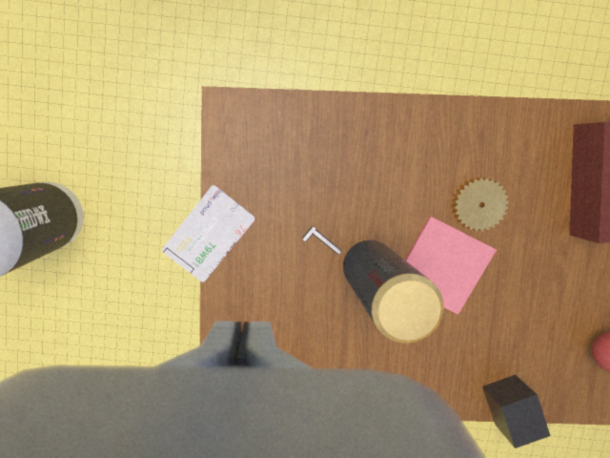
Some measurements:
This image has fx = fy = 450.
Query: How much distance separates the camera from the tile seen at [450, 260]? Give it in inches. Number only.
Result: 18.4
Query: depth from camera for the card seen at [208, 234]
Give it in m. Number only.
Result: 0.444
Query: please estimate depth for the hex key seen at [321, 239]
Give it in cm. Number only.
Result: 45.1
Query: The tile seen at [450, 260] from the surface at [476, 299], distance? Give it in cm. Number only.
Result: 5.3
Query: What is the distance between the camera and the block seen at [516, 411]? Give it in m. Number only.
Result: 0.462
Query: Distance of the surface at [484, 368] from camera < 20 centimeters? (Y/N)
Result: N.
